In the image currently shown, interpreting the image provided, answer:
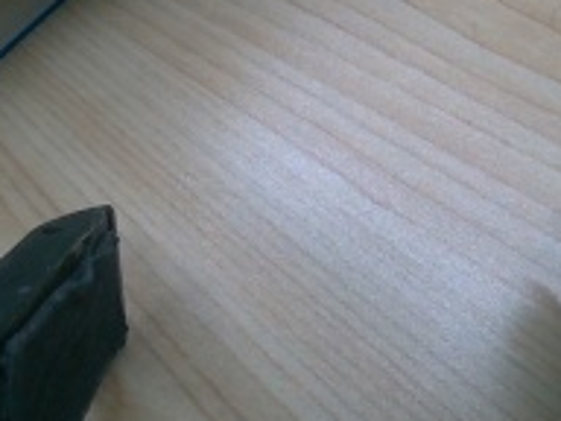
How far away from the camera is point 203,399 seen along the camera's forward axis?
0.099 metres

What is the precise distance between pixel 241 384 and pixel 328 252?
0.087 ft

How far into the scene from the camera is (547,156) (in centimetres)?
11.9

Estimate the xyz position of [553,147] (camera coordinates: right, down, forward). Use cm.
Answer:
(5.2, -1.2, 12.0)

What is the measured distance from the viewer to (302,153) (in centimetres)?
11.9

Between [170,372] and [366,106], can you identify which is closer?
[170,372]

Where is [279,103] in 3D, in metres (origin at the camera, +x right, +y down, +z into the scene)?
(0.000, -0.021, 0.125)

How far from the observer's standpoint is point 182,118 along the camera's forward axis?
0.406ft

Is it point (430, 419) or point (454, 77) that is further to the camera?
point (454, 77)

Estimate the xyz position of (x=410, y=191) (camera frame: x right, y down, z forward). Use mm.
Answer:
(24, -3, 115)

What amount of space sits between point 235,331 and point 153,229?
0.024 meters

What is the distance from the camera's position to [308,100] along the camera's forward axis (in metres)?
0.125

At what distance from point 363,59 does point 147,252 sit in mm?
59

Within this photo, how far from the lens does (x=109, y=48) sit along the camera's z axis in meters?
0.132

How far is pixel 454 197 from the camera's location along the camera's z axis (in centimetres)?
11.5

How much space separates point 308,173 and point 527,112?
0.151 ft

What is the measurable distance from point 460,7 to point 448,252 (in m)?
0.060

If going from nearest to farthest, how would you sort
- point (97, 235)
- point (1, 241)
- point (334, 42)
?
point (97, 235), point (1, 241), point (334, 42)

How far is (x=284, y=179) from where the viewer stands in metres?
0.117

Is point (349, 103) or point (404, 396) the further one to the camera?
point (349, 103)

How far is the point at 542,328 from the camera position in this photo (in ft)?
0.338

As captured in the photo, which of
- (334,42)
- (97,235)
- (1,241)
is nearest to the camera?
(97,235)

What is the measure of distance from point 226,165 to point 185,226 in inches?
0.56
